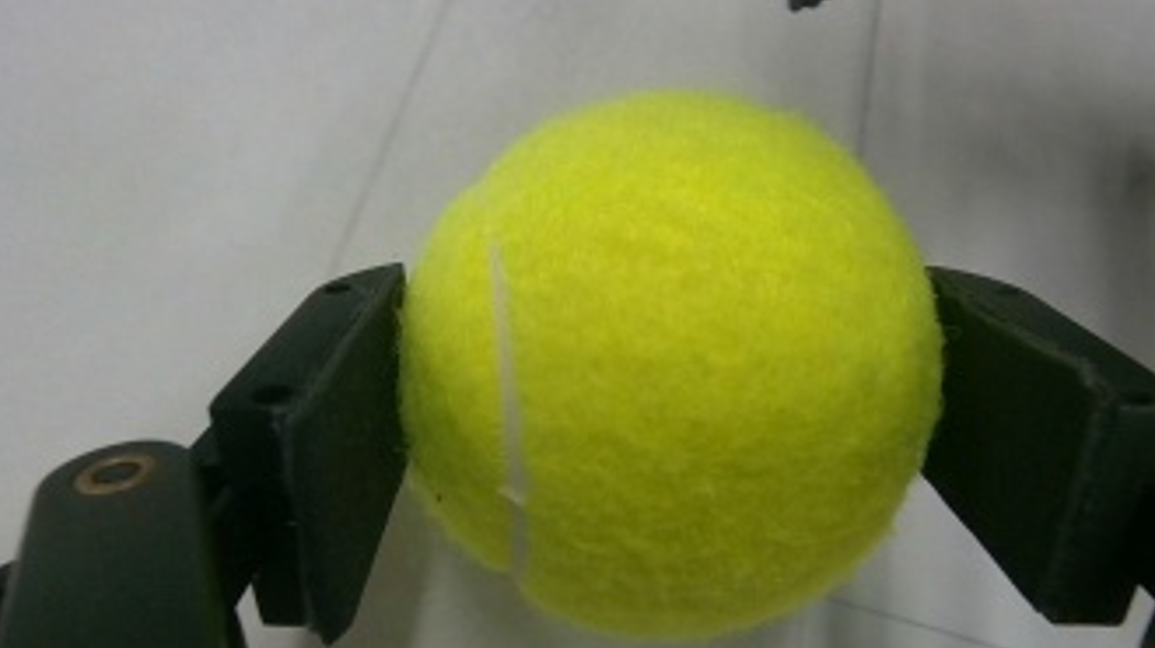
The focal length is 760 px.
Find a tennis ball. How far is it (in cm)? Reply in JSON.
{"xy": [670, 341], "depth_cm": 7.0}
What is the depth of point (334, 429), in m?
0.076
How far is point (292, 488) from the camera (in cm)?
7.1
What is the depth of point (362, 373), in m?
0.083
